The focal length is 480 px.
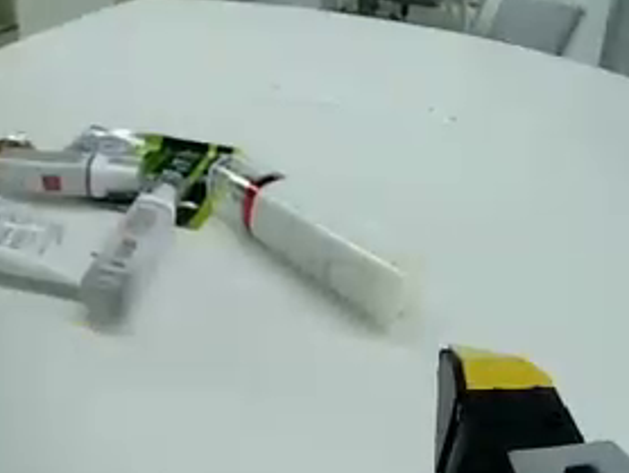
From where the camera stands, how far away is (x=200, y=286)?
0.29 metres

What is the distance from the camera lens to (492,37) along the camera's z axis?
1.10 metres

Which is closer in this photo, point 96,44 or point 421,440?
point 421,440

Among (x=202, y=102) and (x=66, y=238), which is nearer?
(x=66, y=238)

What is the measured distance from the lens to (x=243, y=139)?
459mm

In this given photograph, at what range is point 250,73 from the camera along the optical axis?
2.052 feet

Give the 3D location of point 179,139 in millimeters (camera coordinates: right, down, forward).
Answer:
(-125, -91, 428)

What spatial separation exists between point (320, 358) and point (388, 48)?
2.315 ft

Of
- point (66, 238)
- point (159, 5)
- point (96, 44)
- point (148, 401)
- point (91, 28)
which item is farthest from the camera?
point (159, 5)

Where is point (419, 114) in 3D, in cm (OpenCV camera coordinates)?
(13.6, -14.3, 57.6)

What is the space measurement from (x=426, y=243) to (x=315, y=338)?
132 mm

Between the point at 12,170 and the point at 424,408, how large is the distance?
331 mm

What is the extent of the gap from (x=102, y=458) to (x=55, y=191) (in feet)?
0.72

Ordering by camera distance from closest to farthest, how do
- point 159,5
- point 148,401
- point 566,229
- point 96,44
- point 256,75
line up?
1. point 148,401
2. point 566,229
3. point 256,75
4. point 96,44
5. point 159,5

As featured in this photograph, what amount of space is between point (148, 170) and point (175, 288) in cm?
13.5

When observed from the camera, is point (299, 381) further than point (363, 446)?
Yes

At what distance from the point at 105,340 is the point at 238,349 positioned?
2.88 inches

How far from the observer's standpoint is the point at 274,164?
42.9 cm

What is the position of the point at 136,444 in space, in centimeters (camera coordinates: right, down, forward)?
(-7.4, 10.0, 19.9)

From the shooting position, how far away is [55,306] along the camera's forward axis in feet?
0.82

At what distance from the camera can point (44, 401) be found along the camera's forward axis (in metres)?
0.20

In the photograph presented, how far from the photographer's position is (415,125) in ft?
1.79

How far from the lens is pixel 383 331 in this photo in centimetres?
28.6
